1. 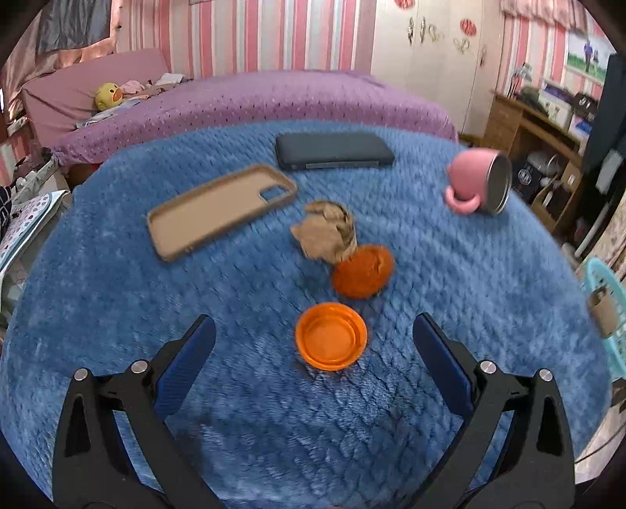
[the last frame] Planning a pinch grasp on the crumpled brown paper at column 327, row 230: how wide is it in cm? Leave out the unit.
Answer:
4
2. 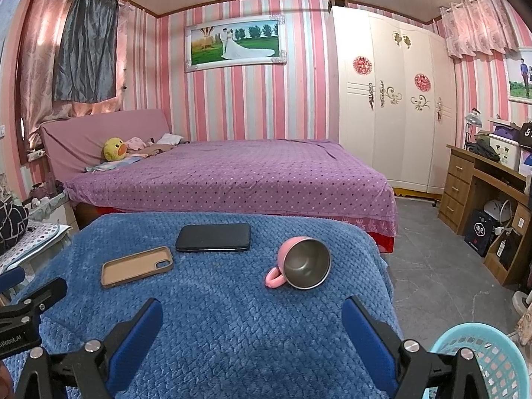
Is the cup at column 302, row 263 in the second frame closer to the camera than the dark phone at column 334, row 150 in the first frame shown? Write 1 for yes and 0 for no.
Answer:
0
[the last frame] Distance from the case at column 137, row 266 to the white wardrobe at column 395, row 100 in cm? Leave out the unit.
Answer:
266
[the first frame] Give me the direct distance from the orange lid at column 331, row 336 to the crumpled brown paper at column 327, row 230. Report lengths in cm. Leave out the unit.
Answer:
7
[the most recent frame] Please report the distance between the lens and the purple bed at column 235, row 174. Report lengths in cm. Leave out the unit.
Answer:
110
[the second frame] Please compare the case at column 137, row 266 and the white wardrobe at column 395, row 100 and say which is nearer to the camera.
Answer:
case
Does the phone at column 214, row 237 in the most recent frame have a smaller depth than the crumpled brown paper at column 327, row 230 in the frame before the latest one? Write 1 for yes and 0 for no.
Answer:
0
